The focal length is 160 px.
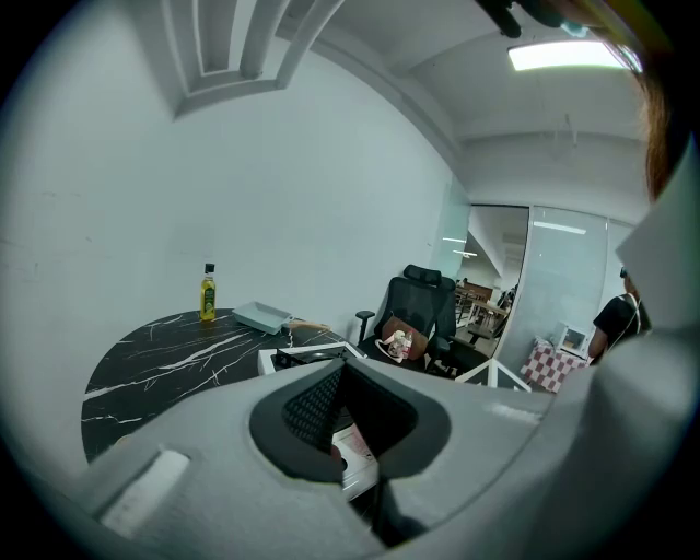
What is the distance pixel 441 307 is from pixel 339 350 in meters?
1.25

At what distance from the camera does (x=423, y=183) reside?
1470 millimetres

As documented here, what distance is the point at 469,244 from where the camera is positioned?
3.31 metres

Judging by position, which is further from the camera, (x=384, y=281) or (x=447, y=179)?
(x=447, y=179)

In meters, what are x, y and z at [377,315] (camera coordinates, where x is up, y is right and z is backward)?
(-0.366, 0.303, -1.525)

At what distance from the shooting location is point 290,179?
0.84m

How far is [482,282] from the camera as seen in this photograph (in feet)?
12.88

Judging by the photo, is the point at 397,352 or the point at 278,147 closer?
the point at 278,147

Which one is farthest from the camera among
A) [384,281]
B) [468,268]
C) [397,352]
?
[468,268]

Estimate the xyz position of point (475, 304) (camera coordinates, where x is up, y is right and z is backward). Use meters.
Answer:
(-0.691, 3.227, -3.483)

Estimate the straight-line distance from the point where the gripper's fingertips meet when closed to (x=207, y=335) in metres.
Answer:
0.56

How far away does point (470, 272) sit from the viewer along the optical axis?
13.771ft

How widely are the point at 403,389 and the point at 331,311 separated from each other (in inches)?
46.39

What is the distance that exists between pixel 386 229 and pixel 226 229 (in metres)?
1.14

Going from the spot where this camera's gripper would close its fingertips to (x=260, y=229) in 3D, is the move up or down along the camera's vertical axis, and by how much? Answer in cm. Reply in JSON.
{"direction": "up", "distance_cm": 31.8}

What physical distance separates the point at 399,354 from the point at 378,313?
0.52 meters

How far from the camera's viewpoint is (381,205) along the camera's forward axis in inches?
48.70

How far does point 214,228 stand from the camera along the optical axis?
705 mm

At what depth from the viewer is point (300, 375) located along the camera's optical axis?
0.262 ft

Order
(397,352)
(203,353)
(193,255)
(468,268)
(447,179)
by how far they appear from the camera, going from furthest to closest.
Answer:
(468,268), (447,179), (397,352), (193,255), (203,353)

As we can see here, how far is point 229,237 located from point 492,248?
5251 millimetres

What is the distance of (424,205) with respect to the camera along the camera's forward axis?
154.2cm

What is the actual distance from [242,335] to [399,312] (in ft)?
4.06

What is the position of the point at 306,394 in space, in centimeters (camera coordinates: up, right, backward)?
(-5.5, -1.8, -6.7)

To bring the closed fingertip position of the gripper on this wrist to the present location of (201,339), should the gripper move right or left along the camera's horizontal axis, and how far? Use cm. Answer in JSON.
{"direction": "left", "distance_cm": 44.4}

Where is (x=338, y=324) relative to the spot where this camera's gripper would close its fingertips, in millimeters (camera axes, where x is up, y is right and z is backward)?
(-325, -67, -1179)

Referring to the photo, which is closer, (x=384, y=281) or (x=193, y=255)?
(x=193, y=255)
